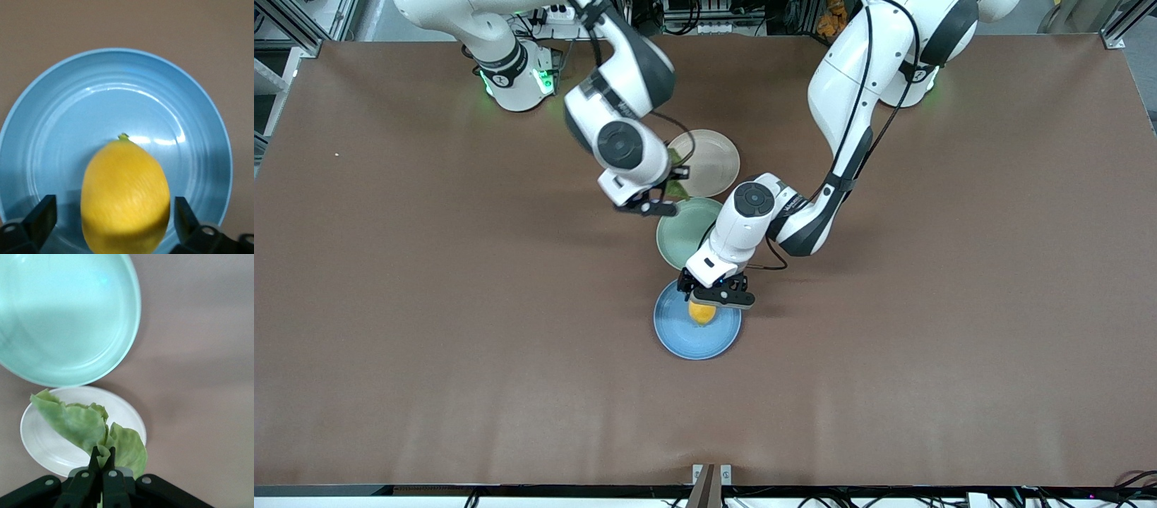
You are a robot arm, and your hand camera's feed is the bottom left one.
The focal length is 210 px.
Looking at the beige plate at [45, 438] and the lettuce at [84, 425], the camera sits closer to the lettuce.
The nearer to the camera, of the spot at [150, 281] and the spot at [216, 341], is the spot at [150, 281].
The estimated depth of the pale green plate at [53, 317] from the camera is 249 mm.
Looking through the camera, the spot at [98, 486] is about 124 mm away.
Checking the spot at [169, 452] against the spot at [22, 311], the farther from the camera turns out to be the spot at [169, 452].
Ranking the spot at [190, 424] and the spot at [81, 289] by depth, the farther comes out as the spot at [190, 424].
